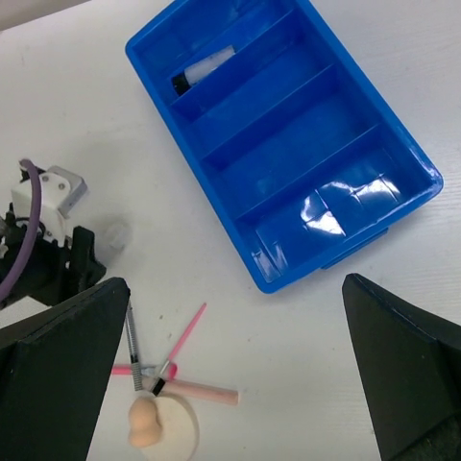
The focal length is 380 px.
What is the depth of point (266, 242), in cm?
45.8
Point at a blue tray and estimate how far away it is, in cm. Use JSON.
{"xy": [345, 168], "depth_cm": 43.2}
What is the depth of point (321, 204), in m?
0.442
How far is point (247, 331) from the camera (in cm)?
46.3
